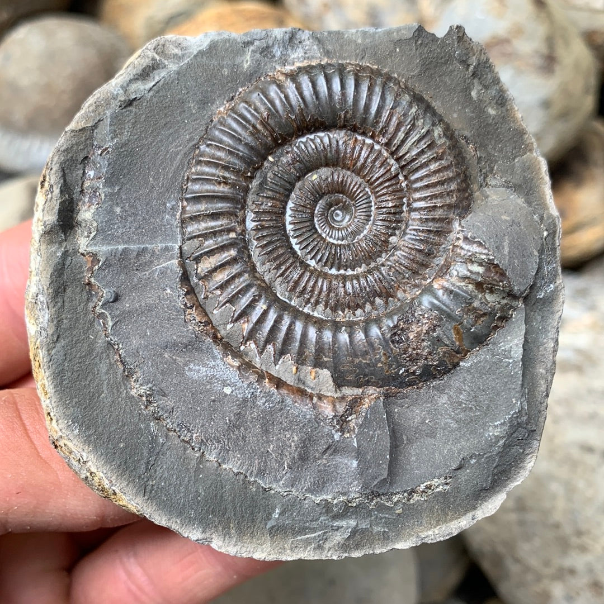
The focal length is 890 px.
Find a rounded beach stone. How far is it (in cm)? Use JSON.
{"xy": [300, 290], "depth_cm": 12.5}
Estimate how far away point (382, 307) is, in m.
0.125
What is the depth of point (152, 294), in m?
0.124
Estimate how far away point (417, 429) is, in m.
0.124
